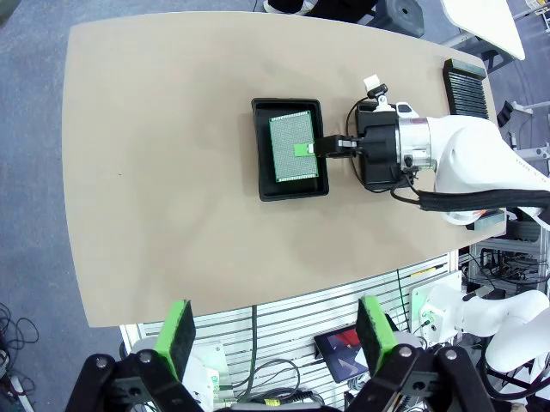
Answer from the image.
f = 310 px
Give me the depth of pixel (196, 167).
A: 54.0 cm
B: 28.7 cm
A: 54.0 cm
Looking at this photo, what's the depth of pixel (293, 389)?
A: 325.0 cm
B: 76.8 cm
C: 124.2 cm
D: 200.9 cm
B: 76.8 cm
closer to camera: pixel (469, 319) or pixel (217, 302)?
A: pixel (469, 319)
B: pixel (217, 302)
B: pixel (217, 302)
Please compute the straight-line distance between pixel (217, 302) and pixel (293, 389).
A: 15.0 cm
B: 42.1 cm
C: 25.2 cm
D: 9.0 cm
B: 42.1 cm
